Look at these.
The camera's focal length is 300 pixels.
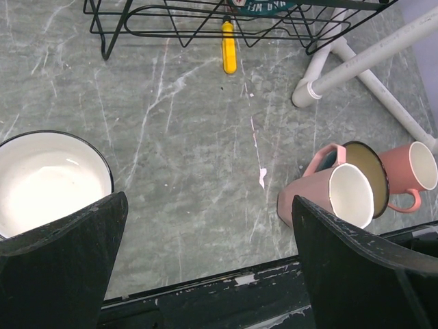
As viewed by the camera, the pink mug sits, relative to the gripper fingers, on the right.
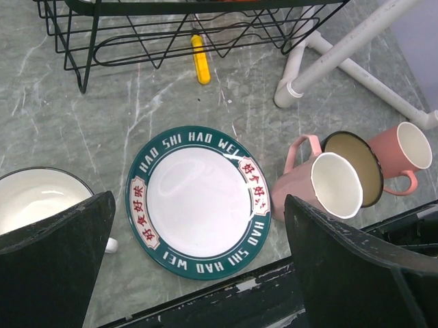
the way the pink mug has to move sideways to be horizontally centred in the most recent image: left.
